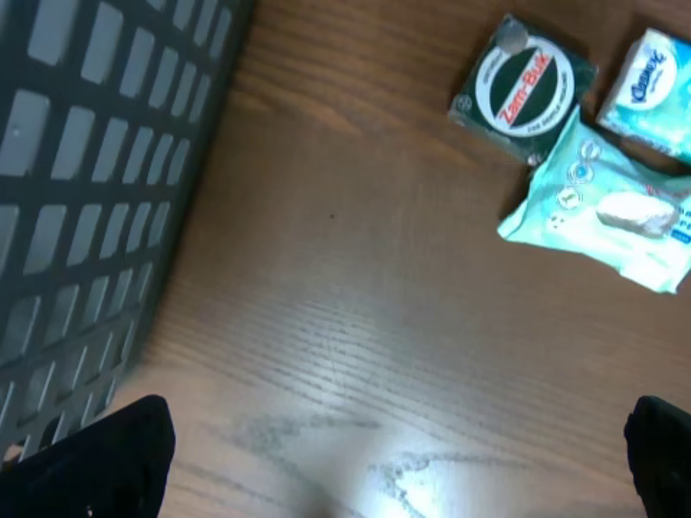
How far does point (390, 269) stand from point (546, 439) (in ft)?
0.501

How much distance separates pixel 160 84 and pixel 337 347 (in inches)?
7.27

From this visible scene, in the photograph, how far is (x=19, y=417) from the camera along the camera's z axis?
20.4cm

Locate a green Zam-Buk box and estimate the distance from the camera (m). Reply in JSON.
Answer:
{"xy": [521, 89], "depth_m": 0.257}

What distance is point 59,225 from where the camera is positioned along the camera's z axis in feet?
0.601

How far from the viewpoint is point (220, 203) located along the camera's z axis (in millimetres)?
318

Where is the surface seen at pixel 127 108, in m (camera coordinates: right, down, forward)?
(-0.086, -0.060, 0.196)

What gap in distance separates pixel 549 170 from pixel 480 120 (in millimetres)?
50

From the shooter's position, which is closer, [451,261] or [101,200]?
[101,200]

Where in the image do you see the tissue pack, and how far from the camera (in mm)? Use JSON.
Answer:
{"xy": [683, 92], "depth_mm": 239}

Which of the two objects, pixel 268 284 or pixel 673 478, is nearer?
pixel 673 478

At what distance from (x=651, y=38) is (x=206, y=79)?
0.802 feet

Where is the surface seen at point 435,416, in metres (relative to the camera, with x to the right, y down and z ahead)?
(0.060, 0.105, 0.306)

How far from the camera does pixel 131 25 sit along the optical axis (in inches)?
7.06

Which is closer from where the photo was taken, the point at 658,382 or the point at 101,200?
the point at 101,200

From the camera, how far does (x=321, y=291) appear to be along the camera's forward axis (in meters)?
0.312

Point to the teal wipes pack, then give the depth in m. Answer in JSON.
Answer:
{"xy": [621, 216], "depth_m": 0.256}

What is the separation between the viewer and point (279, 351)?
32.0 centimetres

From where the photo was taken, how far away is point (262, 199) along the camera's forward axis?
31.3cm

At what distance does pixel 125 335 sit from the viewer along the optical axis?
0.925ft
